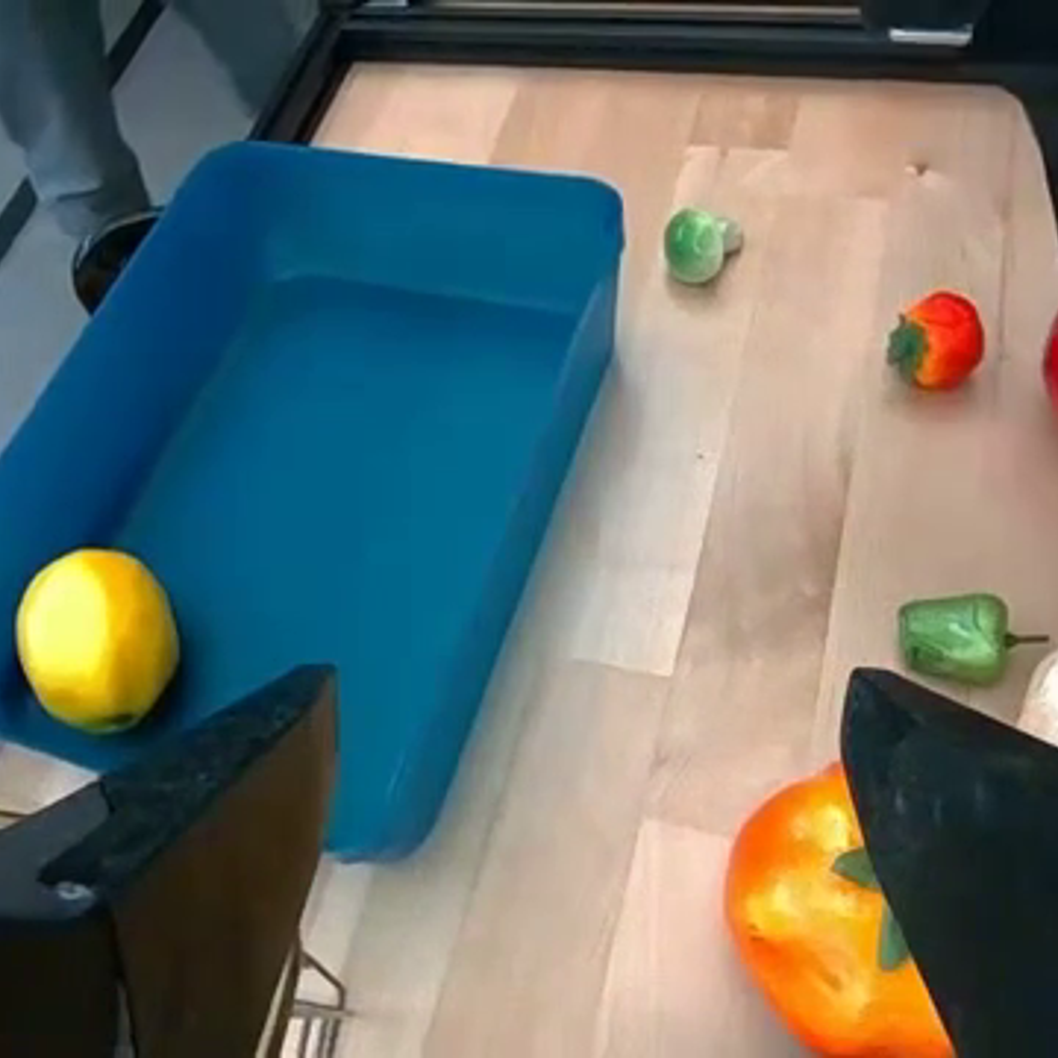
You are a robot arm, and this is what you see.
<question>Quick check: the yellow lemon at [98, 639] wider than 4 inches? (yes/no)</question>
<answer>no</answer>
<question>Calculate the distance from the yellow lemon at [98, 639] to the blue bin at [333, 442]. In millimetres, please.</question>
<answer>125 millimetres</answer>
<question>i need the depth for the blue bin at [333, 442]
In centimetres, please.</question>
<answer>39.6 centimetres</answer>
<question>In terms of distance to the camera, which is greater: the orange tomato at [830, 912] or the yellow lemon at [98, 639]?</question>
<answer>the yellow lemon</answer>
